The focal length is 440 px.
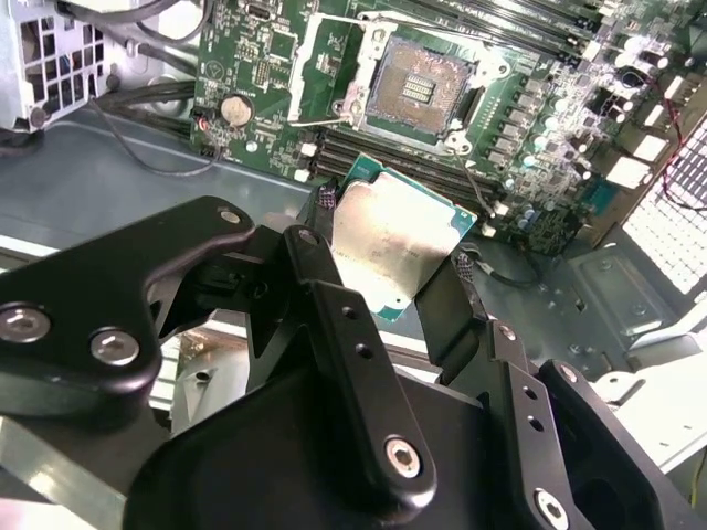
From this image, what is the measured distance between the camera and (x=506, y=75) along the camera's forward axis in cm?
28.2

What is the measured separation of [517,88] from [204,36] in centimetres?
20.5

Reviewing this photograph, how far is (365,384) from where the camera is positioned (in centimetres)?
7.2

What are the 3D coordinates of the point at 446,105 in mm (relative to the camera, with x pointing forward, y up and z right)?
(293, 105, 64)

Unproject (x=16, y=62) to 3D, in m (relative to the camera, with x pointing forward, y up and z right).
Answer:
(0.213, 0.098, -0.165)

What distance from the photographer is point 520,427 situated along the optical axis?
0.271 ft

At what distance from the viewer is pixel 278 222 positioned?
5.12 inches

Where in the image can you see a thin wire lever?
[478,195]

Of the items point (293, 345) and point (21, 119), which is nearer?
point (293, 345)

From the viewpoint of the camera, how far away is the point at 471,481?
0.241 feet

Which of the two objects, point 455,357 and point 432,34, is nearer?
point 455,357

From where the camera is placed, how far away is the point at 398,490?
0.190 feet

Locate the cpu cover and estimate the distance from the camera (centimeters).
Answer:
(323, 69), 28.4 centimeters

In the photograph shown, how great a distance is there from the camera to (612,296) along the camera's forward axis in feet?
0.880

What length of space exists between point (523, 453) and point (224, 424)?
51mm

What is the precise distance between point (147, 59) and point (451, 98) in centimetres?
21.0

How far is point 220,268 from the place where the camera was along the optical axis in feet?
0.339

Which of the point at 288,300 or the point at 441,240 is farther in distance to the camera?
the point at 441,240

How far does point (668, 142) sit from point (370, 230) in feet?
0.805
